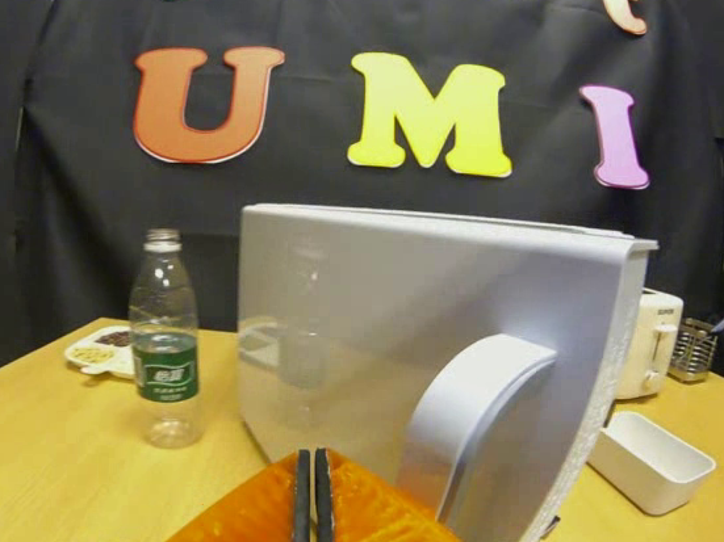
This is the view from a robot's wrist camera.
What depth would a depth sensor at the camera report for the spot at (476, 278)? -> 141 mm or so.
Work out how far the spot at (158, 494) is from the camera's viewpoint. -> Approximately 252 mm.
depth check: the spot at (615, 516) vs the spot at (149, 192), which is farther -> The spot at (149, 192), by depth.
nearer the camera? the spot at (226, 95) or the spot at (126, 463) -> The spot at (126, 463), by the look of it.
